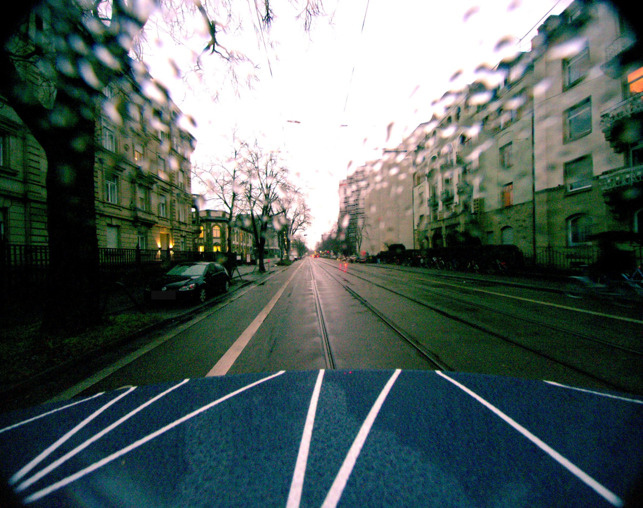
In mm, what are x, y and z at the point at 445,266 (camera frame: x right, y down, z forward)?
(10281, 796, 18850)

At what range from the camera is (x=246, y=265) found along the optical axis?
34516mm

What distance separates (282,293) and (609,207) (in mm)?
18083

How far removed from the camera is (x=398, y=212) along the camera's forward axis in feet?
165

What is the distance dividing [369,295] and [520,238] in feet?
57.6

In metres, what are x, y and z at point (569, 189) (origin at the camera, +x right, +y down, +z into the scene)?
(16.63, -4.50, 15.24)

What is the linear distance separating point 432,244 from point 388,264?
625 cm

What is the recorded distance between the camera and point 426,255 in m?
21.8

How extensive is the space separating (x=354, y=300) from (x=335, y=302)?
0.75m

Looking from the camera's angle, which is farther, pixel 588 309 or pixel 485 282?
pixel 485 282

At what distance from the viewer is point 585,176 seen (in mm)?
14309

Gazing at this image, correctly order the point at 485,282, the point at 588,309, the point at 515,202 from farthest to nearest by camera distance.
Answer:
the point at 515,202, the point at 485,282, the point at 588,309

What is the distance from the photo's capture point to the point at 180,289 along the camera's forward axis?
739cm

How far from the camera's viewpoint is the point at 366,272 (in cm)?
1905

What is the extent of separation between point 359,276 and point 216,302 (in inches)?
409

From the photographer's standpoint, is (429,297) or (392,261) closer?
(429,297)

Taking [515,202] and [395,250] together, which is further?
[395,250]

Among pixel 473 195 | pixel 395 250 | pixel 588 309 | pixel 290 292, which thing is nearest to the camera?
pixel 588 309

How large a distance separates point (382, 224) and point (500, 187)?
36.7m

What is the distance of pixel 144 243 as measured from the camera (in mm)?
20508

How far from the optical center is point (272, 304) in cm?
784

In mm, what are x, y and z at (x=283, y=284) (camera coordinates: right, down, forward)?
(-2347, 1630, 13403)

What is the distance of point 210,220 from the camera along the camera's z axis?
38.3m
